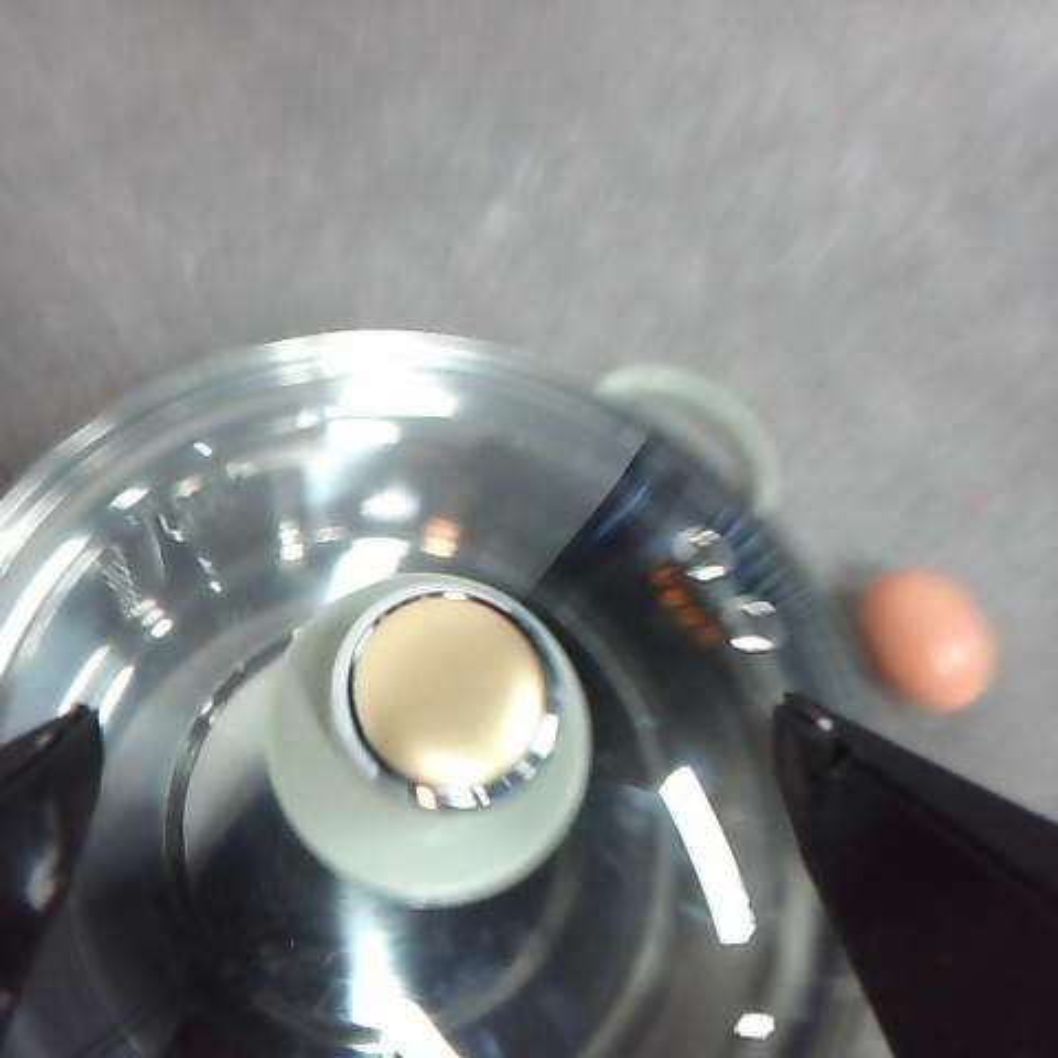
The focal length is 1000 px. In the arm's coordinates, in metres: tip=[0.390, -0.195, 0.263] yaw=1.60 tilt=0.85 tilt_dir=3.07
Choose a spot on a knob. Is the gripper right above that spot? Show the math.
Knob: pixel (448, 730)
Where the gripper would land: (394, 851)
Error right in the image ≈ 0.008 m
Error up in the image ≈ 0.018 m
Image right, in the arm's axes = (cos(yaw), sin(yaw)) = (cos(1.60), sin(1.60)) = (-0.029, 1.000)
Image up, in the arm's axes = (-sin(yaw), cos(yaw)) = (-1.000, -0.029)
Move = error right × image right + error up × image up = 0.008 × (-0.029, 1.000) + 0.018 × (-1.000, -0.029) = (-0.018, 0.007) m
Target = tip + move = (0.390, -0.195) + (-0.018, 0.007) = (0.372, -0.188) m
Length of the move = √((-0.018)² + 0.007²) = 0.019 m
Lined up (within 0.02 m)? 0.019 < 0.02, so yes
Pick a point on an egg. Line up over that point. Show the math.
Egg: pixel (926, 640)
Where the gripper would land: (394, 851)
Error right in the image ≈ 0.217 m
Error up in the image ≈ 0.109 m
Image right, in the arm's axes = (cos(yaw), sin(yaw)) = (cos(1.60), sin(1.60)) = (-0.029, 1.000)
Image up, in the arm's axes = (-sin(yaw), cos(yaw)) = (-1.000, -0.029)
Move = error right × image right + error up × image up = 0.217 × (-0.029, 1.000) + 0.109 × (-1.000, -0.029) = (-0.115, 0.214) m
Target = tip + move = (0.390, -0.195) + (-0.115, 0.214) = (0.275, 0.019) m
Length of the move = √((-0.115)² + 0.214²) = 0.243 m
Lined up before the move (within 0.02 m)? 0.243 ≥ 0.02, so no
